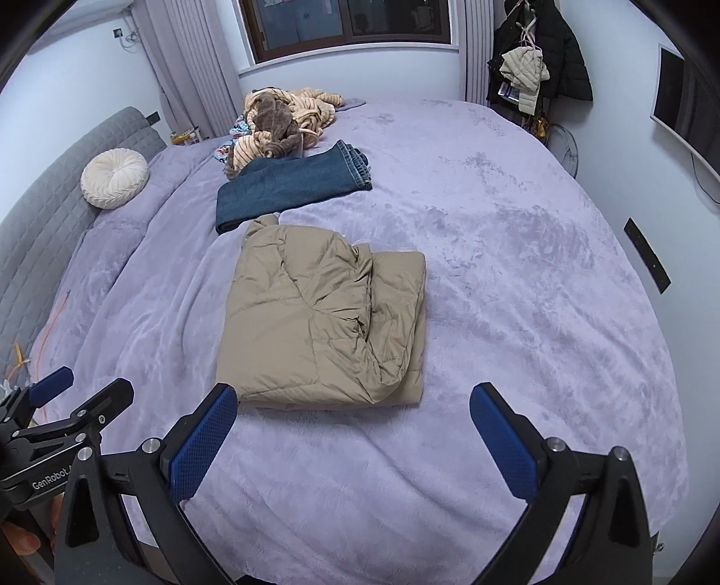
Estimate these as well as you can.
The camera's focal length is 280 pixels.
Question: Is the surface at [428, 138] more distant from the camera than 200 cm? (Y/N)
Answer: N

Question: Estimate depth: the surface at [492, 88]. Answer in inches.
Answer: 47.0 in

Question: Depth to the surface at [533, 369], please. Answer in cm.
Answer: 35.6 cm

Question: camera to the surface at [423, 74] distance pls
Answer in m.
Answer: 1.295 m

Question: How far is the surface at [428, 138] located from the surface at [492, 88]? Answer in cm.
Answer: 108.6 cm

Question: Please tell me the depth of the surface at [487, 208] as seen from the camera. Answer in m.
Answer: 0.569 m

